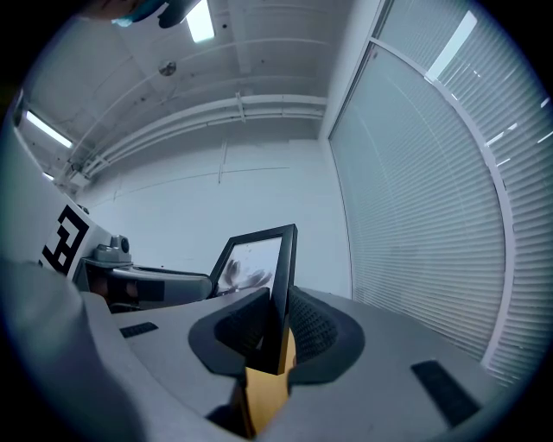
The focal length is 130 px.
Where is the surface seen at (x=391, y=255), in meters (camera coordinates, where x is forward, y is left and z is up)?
(0.665, -0.723, -0.214)

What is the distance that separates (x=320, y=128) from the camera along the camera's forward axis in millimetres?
1567

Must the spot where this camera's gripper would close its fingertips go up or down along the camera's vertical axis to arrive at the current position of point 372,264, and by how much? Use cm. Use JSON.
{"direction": "down", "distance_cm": 27.7}

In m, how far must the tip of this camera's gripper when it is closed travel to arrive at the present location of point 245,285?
0.037

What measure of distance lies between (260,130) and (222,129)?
661mm

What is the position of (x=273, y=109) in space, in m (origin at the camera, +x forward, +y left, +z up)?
(1.359, 0.061, 1.429)

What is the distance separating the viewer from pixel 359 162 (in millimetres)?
938

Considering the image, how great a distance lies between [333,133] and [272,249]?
5.632 ft

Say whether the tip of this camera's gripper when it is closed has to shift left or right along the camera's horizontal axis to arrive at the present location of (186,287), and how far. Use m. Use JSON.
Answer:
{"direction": "left", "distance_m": 0.084}

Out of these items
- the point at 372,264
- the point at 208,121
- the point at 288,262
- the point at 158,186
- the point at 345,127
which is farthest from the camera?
the point at 158,186

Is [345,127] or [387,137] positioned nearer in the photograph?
[387,137]

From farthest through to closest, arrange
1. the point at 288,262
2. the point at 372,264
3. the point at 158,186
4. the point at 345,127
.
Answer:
the point at 158,186 → the point at 345,127 → the point at 372,264 → the point at 288,262

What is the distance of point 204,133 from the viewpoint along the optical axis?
71.00 inches

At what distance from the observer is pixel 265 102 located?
4.057ft

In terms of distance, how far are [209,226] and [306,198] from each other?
1.219 metres

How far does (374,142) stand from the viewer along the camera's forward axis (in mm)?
722

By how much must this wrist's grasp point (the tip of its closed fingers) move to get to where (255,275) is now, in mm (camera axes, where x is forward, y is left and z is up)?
(24, 17, -4)

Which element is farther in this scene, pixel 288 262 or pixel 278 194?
pixel 278 194

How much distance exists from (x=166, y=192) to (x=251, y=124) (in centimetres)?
170.5

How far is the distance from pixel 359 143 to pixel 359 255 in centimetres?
96.0

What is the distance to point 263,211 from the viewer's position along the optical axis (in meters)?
1.507

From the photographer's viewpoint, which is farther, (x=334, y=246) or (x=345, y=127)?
(x=334, y=246)

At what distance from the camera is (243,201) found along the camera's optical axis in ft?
5.043

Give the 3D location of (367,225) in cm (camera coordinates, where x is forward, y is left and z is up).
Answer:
(92.1, -71.0, -3.4)

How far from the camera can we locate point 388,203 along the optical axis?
2.269ft

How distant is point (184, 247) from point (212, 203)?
666mm

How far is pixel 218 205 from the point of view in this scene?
5.010 feet
